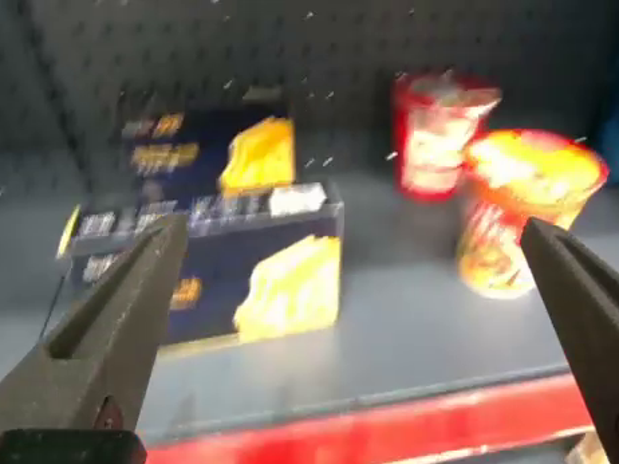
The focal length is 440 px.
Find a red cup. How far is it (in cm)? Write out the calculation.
Pixel: (437, 128)
Opposite edges: (401, 188), (455, 78)
Apparent size = √((455 - 401)² + (188 - 78)²) = 123 px
True size ≈ 11.8 cm
Depth = focal length · true size / apparent size = 440 · 11.8 / 123 = 42.2 cm
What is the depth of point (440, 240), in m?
0.405
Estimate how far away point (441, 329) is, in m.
0.324
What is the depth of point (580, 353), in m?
0.096
